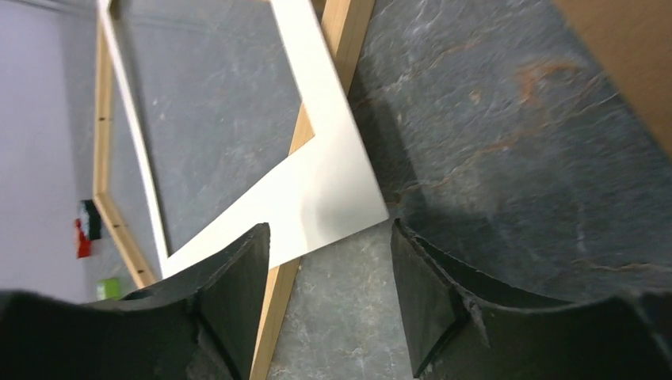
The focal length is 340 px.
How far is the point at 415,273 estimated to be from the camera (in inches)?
4.17

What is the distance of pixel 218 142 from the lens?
10.33 inches

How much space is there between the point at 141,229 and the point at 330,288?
1.048 ft

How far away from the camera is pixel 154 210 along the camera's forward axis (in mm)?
371

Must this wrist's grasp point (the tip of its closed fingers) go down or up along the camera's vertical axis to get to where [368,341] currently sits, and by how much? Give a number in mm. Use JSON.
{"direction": "down", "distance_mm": 58}

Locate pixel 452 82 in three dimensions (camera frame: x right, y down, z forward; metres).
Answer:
(0.045, -0.042, 0.132)

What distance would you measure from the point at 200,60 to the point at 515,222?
0.258 m

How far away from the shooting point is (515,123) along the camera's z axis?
117 millimetres

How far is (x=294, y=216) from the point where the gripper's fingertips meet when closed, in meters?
0.039

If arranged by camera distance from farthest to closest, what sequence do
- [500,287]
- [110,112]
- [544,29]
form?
[110,112] → [544,29] → [500,287]

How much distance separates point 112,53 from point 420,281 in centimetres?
50.1

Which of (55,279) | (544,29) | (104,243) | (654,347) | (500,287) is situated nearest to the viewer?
(654,347)

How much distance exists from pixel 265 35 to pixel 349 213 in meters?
0.130

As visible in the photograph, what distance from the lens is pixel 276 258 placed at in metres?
0.197

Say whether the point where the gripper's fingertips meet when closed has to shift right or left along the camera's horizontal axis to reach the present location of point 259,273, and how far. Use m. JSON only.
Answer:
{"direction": "left", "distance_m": 0.026}

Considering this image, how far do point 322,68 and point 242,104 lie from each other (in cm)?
9.8

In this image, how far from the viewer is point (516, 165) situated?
0.118 m

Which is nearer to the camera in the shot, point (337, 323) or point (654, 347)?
point (654, 347)

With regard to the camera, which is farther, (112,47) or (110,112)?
(110,112)

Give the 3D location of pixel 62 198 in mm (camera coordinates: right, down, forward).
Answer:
(-598, 15, 747)

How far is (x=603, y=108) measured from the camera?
0.100 m

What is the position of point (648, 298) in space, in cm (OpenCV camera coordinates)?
(3.1, 1.0, 3.3)

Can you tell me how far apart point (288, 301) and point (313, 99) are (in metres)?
0.123

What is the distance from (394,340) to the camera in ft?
0.521

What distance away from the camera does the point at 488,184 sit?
12.4 cm

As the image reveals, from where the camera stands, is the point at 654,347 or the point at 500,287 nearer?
the point at 654,347

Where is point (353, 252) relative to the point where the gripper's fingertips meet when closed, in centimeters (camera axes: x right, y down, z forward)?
(1.1, 1.4, 2.3)
